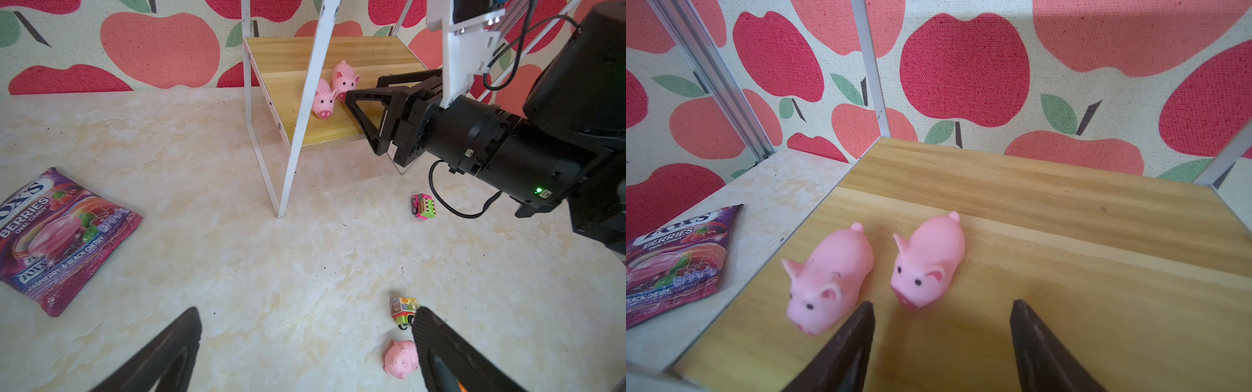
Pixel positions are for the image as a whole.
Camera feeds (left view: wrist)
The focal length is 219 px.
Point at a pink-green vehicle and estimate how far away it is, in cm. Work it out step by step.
Pixel: (423, 206)
Edges: (423, 193), (424, 219)
Apparent span = sqrt((424 - 423)**2 + (219 - 193)**2) = 26 px
Actual span ~ 4.6 cm
Depth = focal length * actual span / apparent span = 219 * 4.6 / 26 = 38.7 cm
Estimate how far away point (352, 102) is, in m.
0.263
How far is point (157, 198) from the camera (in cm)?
34.5
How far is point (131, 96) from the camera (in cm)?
43.2
